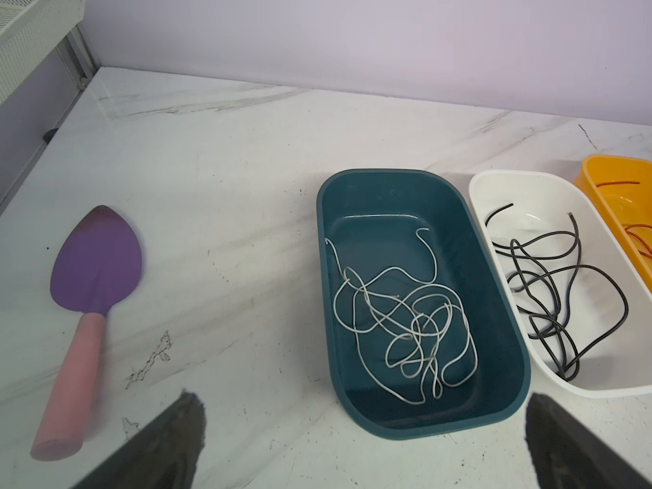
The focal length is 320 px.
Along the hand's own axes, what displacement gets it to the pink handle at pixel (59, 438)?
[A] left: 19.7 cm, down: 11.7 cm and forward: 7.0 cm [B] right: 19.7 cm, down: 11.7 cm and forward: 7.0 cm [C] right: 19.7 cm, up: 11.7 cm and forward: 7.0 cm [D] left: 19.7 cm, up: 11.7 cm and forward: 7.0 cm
A
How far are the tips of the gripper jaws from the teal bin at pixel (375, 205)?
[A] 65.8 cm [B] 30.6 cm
B
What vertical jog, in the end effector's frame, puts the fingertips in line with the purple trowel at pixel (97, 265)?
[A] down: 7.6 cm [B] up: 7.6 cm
A
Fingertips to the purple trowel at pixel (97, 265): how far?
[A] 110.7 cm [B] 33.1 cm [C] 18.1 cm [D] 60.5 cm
B
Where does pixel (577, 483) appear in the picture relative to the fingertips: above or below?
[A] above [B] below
B
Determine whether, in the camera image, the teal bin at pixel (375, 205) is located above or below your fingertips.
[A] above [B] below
A
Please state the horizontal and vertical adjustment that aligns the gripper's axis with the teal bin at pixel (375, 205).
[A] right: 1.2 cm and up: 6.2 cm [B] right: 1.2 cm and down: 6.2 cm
B
